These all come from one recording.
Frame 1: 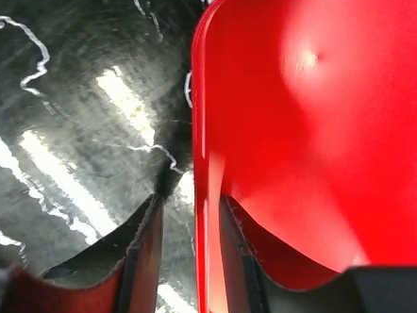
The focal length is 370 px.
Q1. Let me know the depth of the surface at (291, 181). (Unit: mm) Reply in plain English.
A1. The photo places the surface at (291, 181) at a depth of 143 mm.

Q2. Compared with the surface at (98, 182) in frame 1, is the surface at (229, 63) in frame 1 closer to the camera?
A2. Yes

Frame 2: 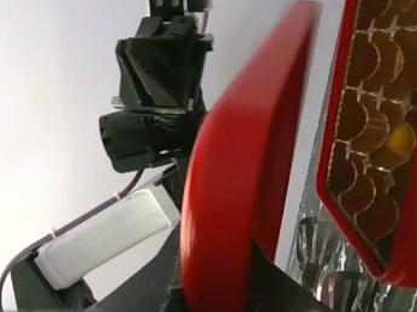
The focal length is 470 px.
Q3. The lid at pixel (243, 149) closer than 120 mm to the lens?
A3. Yes

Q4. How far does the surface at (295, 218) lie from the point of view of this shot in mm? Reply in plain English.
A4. The surface at (295, 218) lies at roughly 760 mm from the camera.

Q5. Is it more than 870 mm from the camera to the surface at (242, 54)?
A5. No

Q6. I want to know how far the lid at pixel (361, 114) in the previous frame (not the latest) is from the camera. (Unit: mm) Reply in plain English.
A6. Seen from the camera, the lid at pixel (361, 114) in the previous frame (not the latest) lies at a depth of 129 mm.

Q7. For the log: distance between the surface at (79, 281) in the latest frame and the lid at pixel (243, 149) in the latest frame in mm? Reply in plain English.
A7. The estimated distance from the lid at pixel (243, 149) in the latest frame to the surface at (79, 281) in the latest frame is 535 mm.

